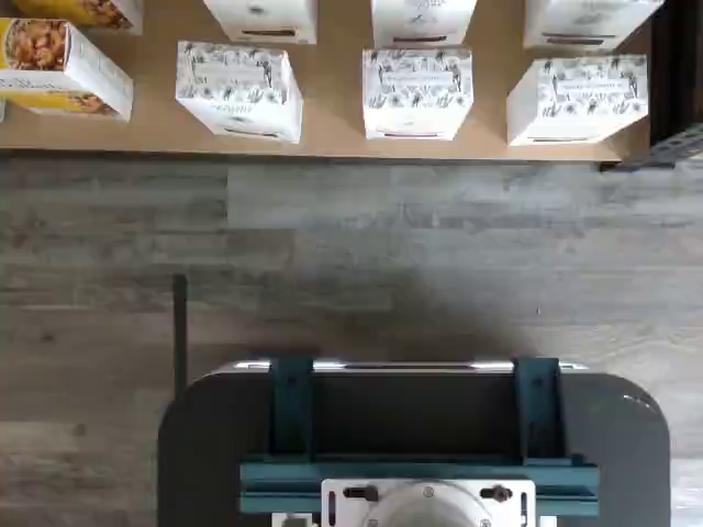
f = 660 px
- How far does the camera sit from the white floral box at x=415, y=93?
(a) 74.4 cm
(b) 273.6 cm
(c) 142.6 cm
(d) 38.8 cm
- a
